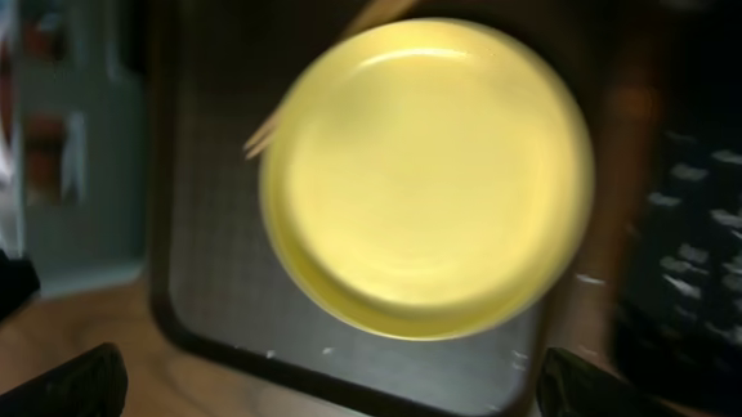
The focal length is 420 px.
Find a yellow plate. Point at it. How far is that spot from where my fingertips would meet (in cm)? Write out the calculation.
Where the fingertips would meet: at (324, 383), depth ~ 9.5 cm
Yellow plate: at (428, 179), depth ~ 25.5 cm
Forward = object depth - fingertip depth = 25.5 - 9.5 = 16.0 cm
Right of the fingertips ~ 6.3 cm
Down from the fingertips ~ -6.6 cm
Straight-line distance = sqrt(forward**2 + right**2 + down**2) = sqrt(16.0**2 + 6.3**2 + (-6.6)**2) = 18.4 cm
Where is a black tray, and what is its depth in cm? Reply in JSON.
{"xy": [448, 388], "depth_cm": 26.8}
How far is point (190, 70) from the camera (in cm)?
31.7
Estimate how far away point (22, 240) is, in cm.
26.3
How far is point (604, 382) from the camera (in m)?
0.075
